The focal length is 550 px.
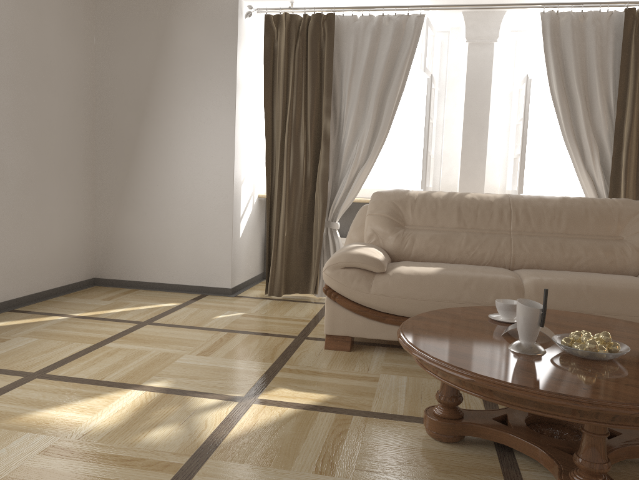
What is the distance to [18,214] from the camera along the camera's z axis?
3713 mm

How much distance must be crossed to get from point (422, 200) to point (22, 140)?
2.69 meters

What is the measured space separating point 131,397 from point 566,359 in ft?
5.46

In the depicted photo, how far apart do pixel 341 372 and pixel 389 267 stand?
2.27 feet

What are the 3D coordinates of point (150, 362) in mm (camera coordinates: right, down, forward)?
(-833, 602, 2731)

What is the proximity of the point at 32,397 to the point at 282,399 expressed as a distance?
101 centimetres

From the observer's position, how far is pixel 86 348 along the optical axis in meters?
2.91

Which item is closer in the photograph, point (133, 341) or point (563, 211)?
point (133, 341)

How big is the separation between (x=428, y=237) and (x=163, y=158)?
2254mm

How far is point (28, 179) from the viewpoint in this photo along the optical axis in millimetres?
3789

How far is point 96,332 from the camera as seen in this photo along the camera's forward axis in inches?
126

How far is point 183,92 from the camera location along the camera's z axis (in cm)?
433

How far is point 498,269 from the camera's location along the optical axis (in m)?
3.06

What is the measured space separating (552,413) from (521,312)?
0.38 meters

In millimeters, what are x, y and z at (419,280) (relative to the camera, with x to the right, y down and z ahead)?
(526, 216, 2927)

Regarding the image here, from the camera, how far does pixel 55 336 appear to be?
310 cm

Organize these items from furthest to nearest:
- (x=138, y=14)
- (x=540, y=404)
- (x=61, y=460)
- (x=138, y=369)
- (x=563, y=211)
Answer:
(x=138, y=14) > (x=563, y=211) > (x=138, y=369) > (x=61, y=460) > (x=540, y=404)

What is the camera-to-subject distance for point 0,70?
3.49 metres

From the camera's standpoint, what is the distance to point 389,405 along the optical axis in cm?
231

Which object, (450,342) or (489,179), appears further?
(489,179)

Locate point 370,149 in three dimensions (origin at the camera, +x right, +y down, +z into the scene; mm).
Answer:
(398, -710, 4330)

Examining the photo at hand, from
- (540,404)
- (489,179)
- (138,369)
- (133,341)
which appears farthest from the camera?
(489,179)
